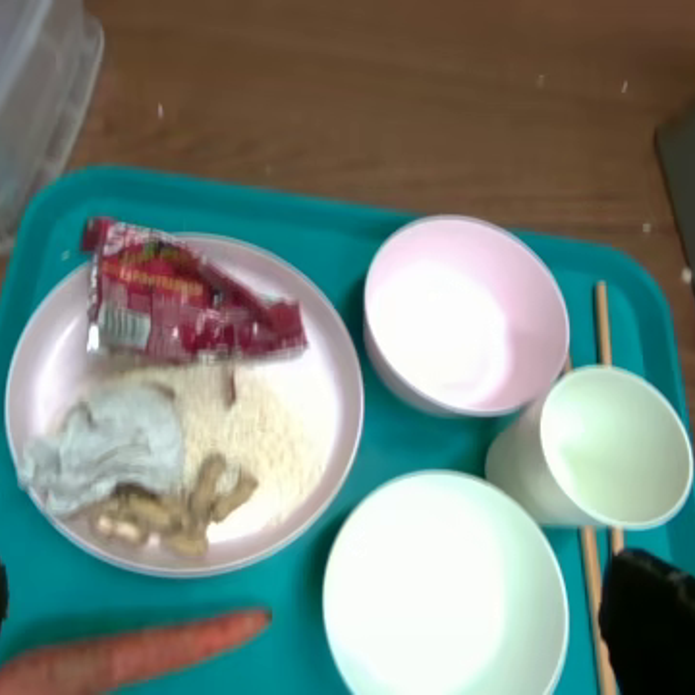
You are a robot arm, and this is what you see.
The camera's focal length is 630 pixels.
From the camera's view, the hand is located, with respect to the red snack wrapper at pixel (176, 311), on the right.
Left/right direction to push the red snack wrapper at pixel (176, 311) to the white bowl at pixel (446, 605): right.
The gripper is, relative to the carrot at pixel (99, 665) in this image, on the right.
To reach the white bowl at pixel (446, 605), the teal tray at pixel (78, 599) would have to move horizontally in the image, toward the right.
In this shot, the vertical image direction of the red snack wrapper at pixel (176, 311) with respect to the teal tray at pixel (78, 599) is up.
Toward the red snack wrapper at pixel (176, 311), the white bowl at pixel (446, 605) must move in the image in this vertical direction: up.
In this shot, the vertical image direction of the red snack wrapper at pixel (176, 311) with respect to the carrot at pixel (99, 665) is up.
